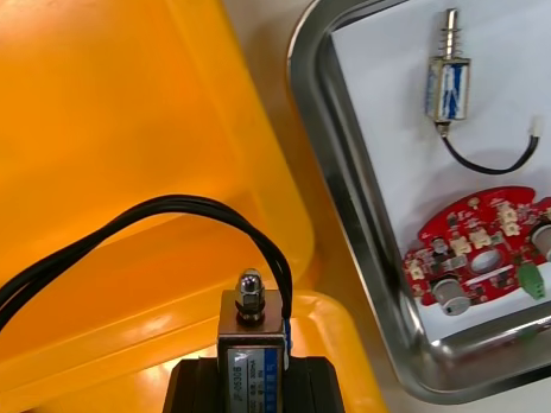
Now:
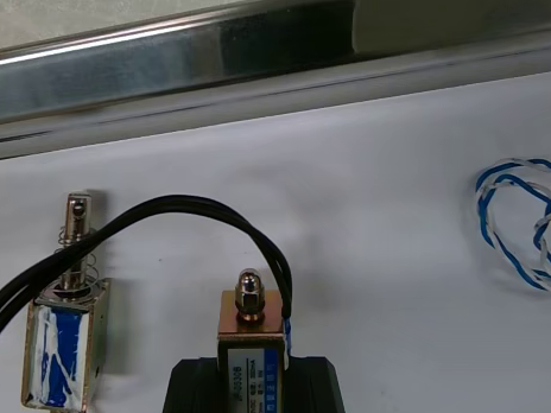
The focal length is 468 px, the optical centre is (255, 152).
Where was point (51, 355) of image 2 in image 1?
[450, 91]
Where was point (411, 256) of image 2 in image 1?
out of view
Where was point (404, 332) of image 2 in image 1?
out of view
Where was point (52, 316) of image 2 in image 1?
[450, 69]
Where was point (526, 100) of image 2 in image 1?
out of view
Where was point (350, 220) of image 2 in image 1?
out of view
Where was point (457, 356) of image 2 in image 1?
out of view
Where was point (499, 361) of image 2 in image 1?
out of view
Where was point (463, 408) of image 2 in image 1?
out of view
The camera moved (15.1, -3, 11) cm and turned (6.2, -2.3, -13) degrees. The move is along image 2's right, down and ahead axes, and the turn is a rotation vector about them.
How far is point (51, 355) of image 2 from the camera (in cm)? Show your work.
Match in image 1: (450, 91)
Lens distortion: small
With the camera's turn undone = (450, 91) rotated by (-6.2, 2.3, 13) degrees = (475, 189)
Shift in x = 475 - 51 = 424 px
Pixels from centre = 475 - 255 = 220 px
Depth = (focal length · move right - pixels from centre · move ahead) / shift = (468 · 15.1 - 220 · 11) / 424 = (7066.8 - 2420) / 424 = 4646.8 / 424 = 11.0 cm
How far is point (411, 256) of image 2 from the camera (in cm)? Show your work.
Match in image 1: out of view, so can't triangulate
Estimated depth ≈ 11.3 cm
